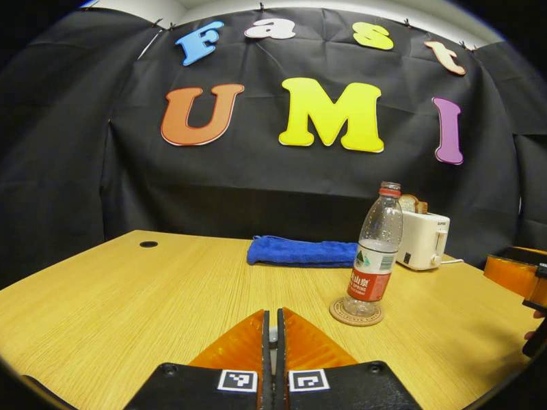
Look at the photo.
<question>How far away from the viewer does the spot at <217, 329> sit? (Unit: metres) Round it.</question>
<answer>Approx. 0.23 m.</answer>
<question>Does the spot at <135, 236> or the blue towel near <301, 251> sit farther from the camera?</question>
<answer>The spot at <135, 236>.</answer>
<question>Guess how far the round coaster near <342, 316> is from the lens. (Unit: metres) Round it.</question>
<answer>Approx. 0.27 m.</answer>
